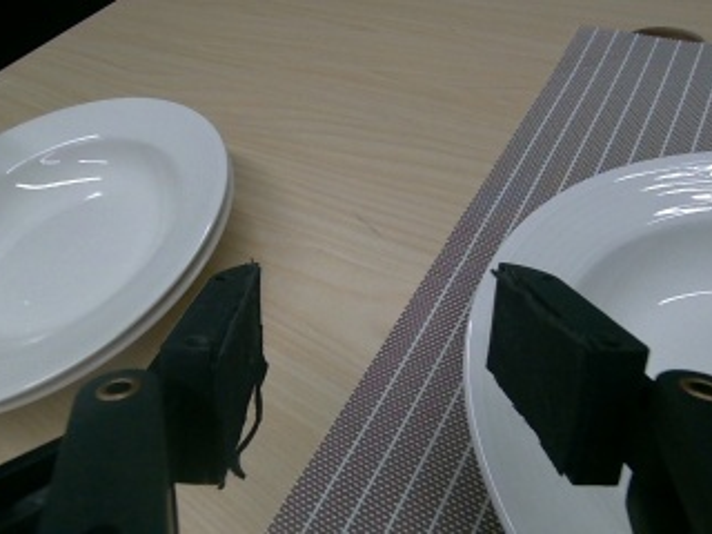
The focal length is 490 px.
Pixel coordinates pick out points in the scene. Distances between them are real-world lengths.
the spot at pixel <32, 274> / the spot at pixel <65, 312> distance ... 0.043 meters
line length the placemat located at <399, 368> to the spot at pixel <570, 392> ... 0.138 meters
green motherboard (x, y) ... no green motherboard visible
